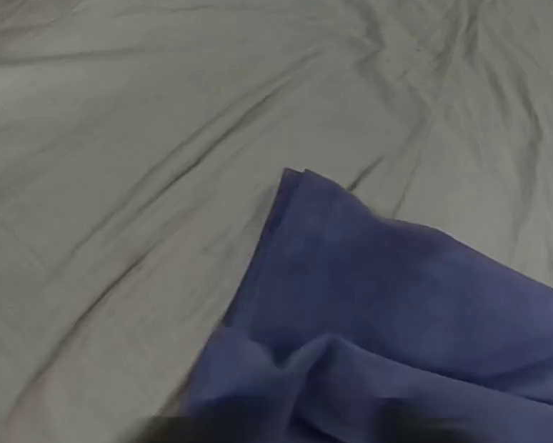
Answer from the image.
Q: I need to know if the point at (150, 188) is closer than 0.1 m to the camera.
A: No.
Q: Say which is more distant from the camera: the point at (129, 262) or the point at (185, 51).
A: point at (185, 51)
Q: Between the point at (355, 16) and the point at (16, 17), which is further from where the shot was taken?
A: point at (355, 16)
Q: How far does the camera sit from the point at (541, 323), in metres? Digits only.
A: 0.214
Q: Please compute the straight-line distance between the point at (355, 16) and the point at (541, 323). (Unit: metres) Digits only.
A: 0.313
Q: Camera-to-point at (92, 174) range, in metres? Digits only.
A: 0.199
